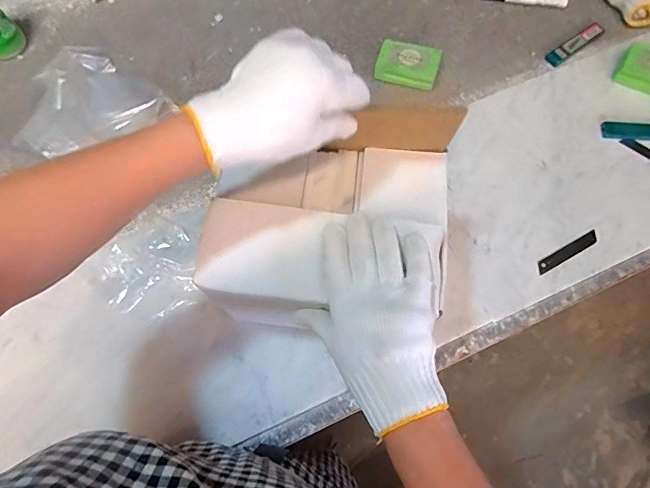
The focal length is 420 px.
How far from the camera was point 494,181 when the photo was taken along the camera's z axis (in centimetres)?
60.1

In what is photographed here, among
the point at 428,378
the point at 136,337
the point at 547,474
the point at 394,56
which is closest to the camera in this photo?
the point at 428,378

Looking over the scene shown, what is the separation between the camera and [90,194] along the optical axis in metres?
0.282

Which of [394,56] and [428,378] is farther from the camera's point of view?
[394,56]

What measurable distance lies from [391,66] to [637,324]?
121.3 cm

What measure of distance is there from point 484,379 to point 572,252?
2.636 feet

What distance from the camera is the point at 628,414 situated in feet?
4.033

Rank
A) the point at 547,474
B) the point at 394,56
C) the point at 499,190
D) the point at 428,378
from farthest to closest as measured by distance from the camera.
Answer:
the point at 547,474 → the point at 394,56 → the point at 499,190 → the point at 428,378

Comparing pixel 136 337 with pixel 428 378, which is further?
pixel 136 337

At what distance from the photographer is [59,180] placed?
27.1 cm

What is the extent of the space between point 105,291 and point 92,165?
327mm

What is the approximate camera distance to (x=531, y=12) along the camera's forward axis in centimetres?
73.1

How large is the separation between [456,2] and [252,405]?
74.0cm

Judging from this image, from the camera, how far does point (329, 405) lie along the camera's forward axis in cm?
50.9

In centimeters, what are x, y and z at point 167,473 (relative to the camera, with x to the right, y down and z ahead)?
(-9.0, 13.1, 24.0)

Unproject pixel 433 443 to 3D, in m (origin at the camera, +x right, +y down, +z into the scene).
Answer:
(0.079, 0.145, 0.306)

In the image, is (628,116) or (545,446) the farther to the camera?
(545,446)

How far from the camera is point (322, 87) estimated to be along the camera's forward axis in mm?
297

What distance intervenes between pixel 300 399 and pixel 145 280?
0.255m

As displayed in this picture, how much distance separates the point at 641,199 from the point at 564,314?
802 millimetres

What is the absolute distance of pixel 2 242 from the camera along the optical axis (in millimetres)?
264

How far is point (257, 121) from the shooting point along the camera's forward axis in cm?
29.3

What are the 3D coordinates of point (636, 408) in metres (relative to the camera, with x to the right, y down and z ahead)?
(0.912, 0.482, 1.233)
